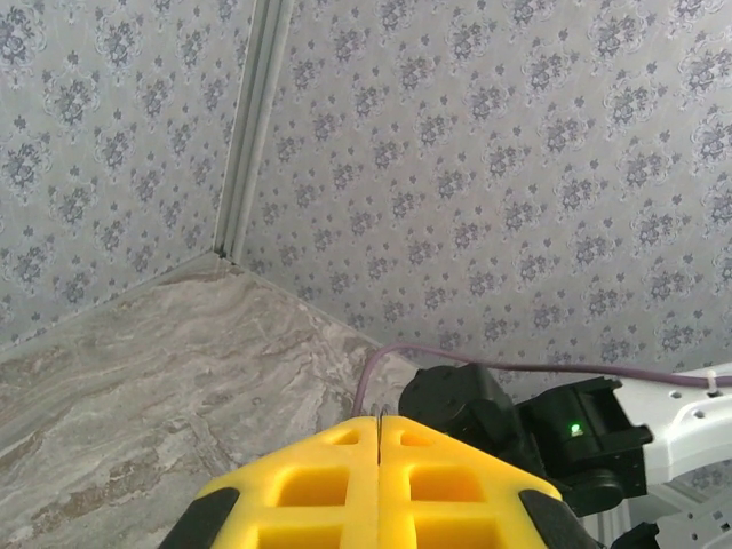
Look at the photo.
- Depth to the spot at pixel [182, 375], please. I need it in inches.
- 23.6 in
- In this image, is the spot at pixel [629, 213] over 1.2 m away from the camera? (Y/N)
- N
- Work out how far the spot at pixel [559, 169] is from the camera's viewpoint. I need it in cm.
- 63.9 cm
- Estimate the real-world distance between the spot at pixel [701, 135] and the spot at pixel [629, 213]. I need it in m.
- 0.123 m
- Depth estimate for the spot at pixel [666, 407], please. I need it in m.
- 0.311 m
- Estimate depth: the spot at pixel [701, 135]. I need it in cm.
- 56.1 cm
